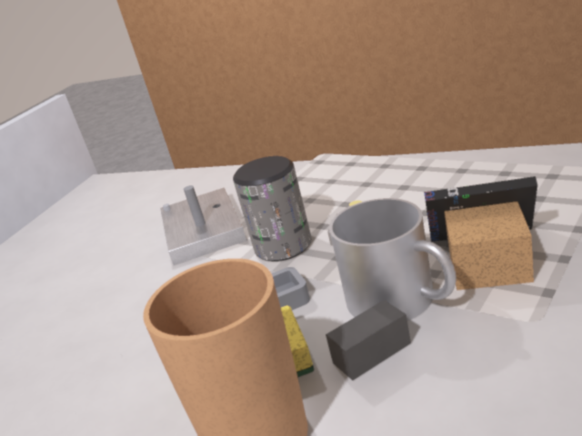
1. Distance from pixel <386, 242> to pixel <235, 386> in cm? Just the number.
20.2
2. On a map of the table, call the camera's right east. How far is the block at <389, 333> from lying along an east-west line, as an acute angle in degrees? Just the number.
31
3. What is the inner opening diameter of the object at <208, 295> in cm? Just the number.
8.8
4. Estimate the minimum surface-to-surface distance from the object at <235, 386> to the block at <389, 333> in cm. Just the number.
5.0
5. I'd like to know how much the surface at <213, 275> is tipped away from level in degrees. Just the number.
89
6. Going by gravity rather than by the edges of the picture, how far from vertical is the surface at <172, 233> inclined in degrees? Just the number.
90
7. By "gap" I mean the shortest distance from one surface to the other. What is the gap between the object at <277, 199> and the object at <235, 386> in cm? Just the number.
21.4
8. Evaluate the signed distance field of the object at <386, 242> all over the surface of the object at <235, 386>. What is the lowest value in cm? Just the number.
11.1
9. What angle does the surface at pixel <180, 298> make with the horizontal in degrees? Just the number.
89
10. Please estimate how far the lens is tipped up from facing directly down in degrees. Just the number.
63
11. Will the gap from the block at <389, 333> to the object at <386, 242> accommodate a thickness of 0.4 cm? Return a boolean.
true
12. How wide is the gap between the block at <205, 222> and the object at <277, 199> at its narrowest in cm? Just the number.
2.3
